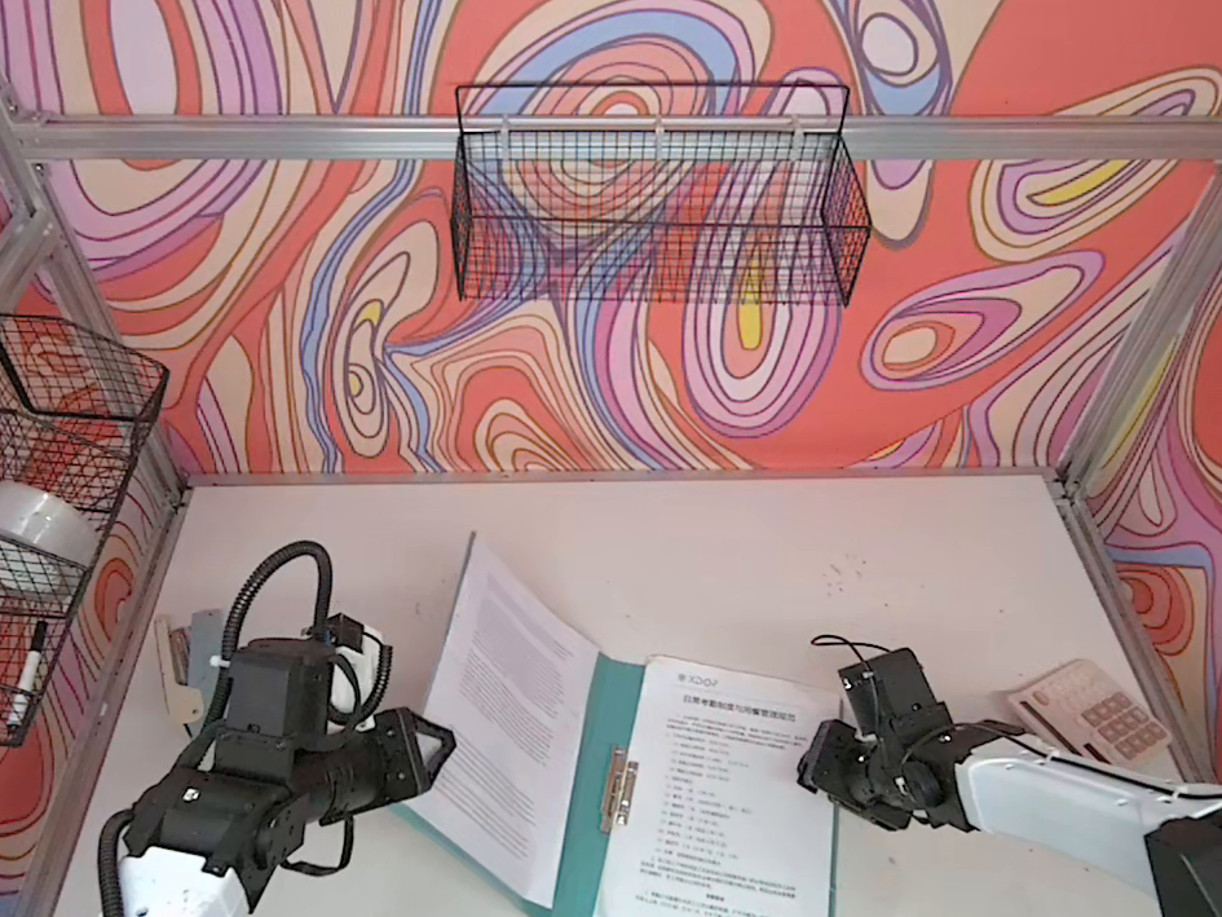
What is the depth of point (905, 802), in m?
0.713
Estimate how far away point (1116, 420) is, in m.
1.200
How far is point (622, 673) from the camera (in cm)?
103.3
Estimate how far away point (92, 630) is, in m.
1.089
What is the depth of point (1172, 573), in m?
1.091
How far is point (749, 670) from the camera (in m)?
1.046
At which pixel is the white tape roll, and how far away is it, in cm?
(49, 520), 77.2 cm
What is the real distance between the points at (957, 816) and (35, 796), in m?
0.886
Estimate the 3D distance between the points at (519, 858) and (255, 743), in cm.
33.1
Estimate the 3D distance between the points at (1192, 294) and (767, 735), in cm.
68.8
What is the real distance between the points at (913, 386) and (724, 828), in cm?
61.4
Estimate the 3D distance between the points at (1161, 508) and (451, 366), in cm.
85.6
